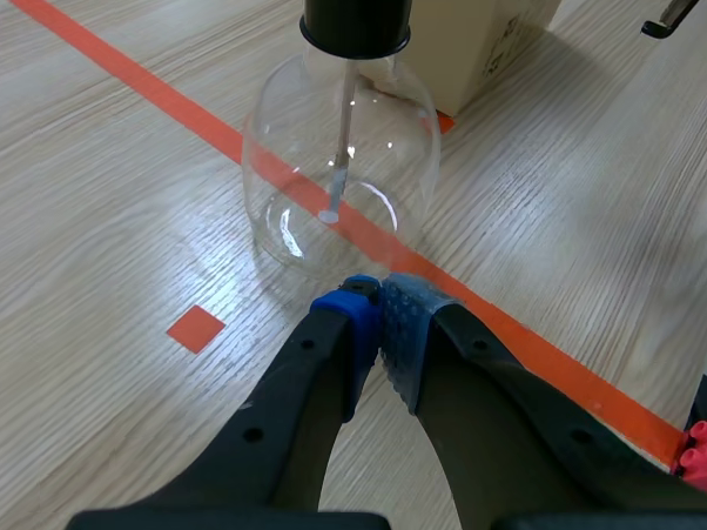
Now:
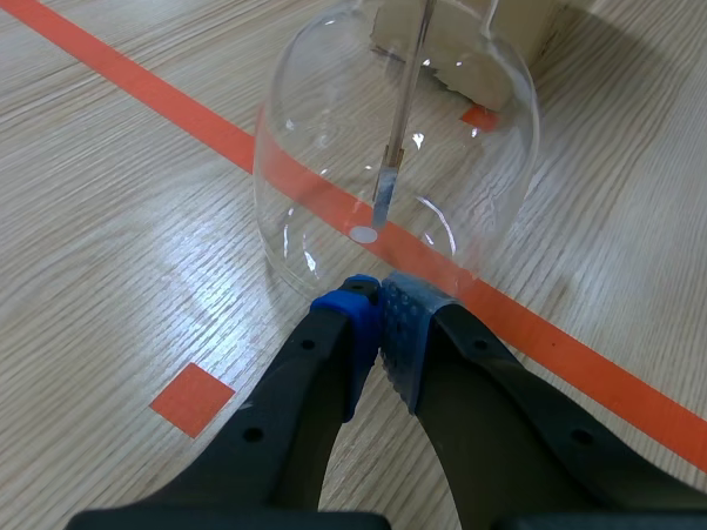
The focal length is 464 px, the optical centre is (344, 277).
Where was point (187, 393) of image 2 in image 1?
[192, 324]
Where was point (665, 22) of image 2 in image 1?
[613, 40]
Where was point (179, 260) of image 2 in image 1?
[188, 232]
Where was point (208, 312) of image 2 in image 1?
[208, 270]
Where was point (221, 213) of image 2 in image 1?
[221, 198]
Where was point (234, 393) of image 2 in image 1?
[225, 326]
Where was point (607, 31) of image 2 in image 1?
[559, 47]
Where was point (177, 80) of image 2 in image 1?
[190, 91]
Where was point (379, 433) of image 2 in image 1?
hidden
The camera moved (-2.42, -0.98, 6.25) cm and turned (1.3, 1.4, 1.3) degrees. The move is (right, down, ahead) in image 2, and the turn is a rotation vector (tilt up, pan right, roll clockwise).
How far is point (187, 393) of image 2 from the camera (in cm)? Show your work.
Same point in image 1: (192, 324)
Lens distortion: small
Without the rotation = (192, 324) rotated by (-1.3, -1.4, -1.3) degrees = (180, 339)
Shift in y = 339 - 393 = -54 px
Pixels from centre = 339 - 277 = 62 px
Depth = (focal length · move down - pixels from centre · move ahead) / shift = (464 · (-0.98) - 62 · 6.25) / (-54) = (-454.72 - 387.5) / (-54) = -842.22 / (-54) = 15.6 cm
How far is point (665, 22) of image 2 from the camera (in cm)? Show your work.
Same point in image 1: (613, 40)
Lens distortion: small
Without the rotation = (613, 40) rotated by (-1.3, -1.4, -1.3) degrees = (590, 50)
Shift in x = 590 - 665 = -75 px
Pixels from centre = 590 - 344 = 246 px
Depth = (focal length · move right - pixels from centre · move ahead) / shift = (464 · (-2.42) - 246 · 6.25) / (-75) = (-1122.88 - 1537.5) / (-75) = -2660.38 / (-75) = 35.5 cm
